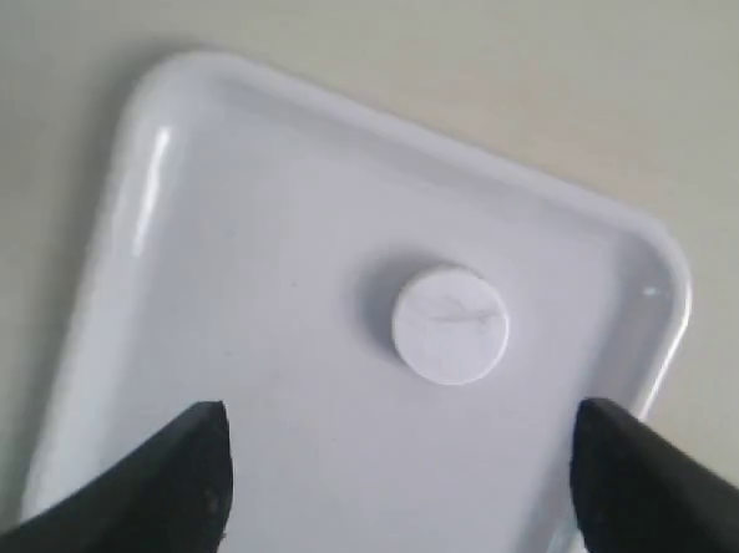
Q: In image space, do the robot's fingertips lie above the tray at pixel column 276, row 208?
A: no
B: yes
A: A
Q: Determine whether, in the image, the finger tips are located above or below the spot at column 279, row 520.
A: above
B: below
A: A
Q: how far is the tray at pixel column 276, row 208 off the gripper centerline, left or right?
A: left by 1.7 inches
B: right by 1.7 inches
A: A
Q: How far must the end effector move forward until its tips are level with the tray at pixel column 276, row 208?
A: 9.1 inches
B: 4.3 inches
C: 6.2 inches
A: B
